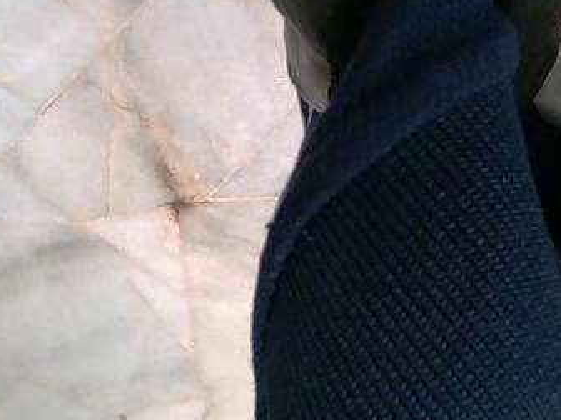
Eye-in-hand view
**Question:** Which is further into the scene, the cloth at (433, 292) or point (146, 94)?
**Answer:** Probably point (146, 94).

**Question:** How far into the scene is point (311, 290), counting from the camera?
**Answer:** It's roughly 0.063 meters from the lens.

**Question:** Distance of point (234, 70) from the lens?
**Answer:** Estimated at 0.854 meters.

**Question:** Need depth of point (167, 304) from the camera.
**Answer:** 1.050 meters from the camera.

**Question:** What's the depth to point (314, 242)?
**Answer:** Maybe 0.062 meters.

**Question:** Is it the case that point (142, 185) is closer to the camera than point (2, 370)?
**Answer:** Yes

